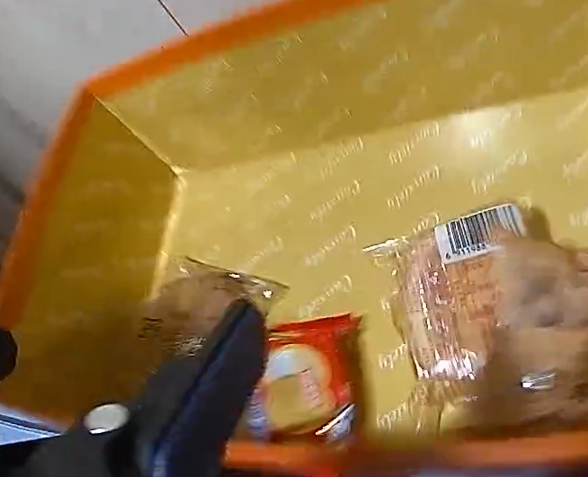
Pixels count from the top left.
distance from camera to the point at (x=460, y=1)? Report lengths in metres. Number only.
0.245

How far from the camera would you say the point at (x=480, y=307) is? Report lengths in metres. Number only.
0.220

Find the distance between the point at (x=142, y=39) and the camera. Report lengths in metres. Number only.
0.450

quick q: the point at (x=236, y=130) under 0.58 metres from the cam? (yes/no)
yes

